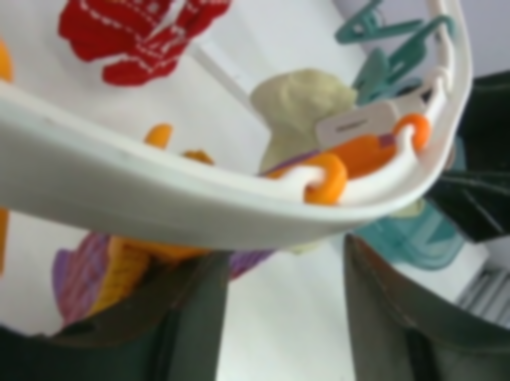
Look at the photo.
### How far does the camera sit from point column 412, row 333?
7.0 cm

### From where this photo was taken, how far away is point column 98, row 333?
7.2 cm

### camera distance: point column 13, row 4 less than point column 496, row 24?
yes

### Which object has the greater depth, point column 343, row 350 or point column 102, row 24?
point column 343, row 350

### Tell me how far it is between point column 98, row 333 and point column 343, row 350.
50.8 cm

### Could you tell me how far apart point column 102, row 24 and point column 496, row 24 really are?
65.5 cm

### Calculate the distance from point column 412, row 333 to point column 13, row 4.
55.1 cm

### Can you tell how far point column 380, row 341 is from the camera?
8.7 cm

